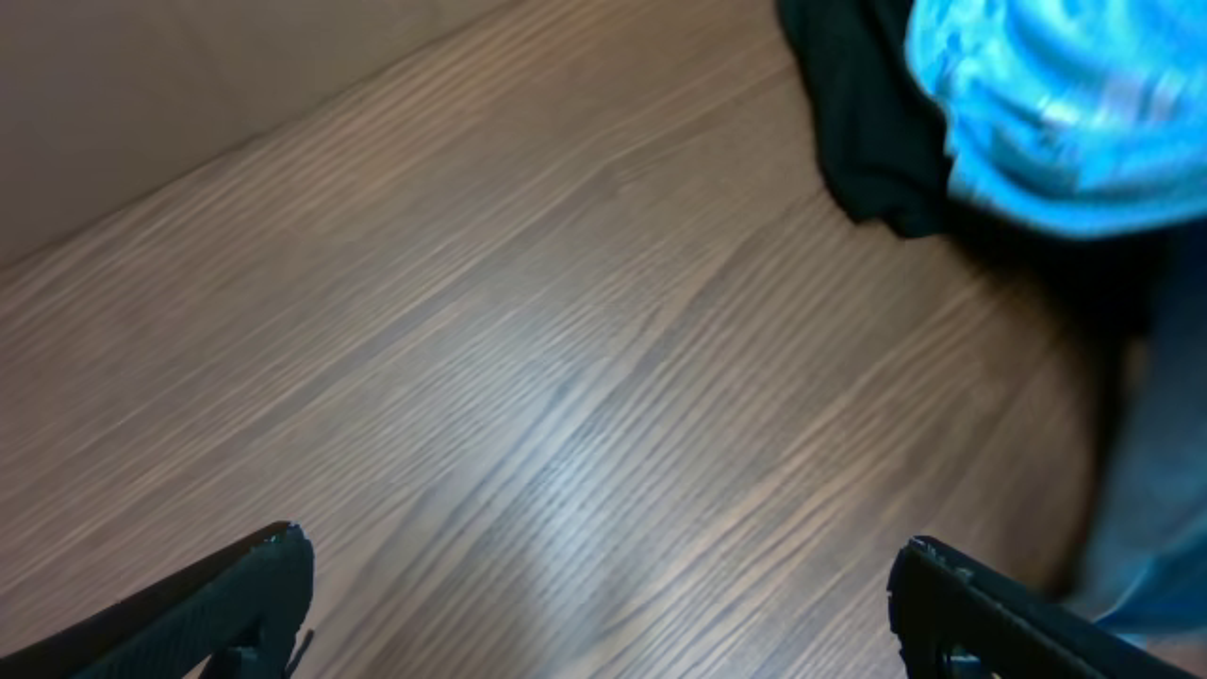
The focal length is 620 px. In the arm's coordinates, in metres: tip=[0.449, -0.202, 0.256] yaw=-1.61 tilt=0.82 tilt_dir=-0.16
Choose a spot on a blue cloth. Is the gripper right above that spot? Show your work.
Blue cloth: at (1121, 176)
Where the gripper would land: (542, 564)
Error right in the image: about 0.329 m
Error up in the image: about 0.216 m
Image right, in the arm's axes = (cos(yaw), sin(yaw)) = (cos(-1.61), sin(-1.61)) = (-0.039, -0.999)
Image up, in the arm's axes = (-sin(yaw), cos(yaw)) = (0.999, -0.039)
Move = error right * image right + error up * image up = 0.329 * (-0.039, -0.999) + 0.216 * (0.999, -0.039) = (0.203, -0.337) m
Goal = tip + move = (0.449, -0.202) + (0.203, -0.337) = (0.652, -0.539) m
Distance to move = sqrt(0.203^2 + (-0.337)^2) = 0.393 m
Lined up (within 0.02 m)? 0.393 >= 0.02, so no
